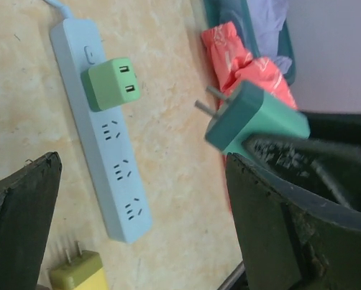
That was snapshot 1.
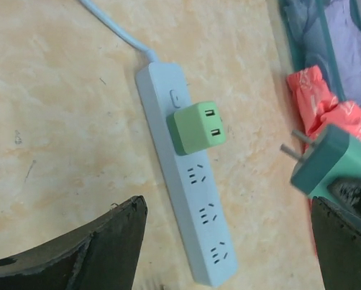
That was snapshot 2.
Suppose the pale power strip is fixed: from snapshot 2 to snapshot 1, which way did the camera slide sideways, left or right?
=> Right
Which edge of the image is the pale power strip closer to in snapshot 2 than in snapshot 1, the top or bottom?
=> Bottom
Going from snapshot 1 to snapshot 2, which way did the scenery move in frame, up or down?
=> Down
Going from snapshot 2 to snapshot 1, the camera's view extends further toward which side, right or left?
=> Right
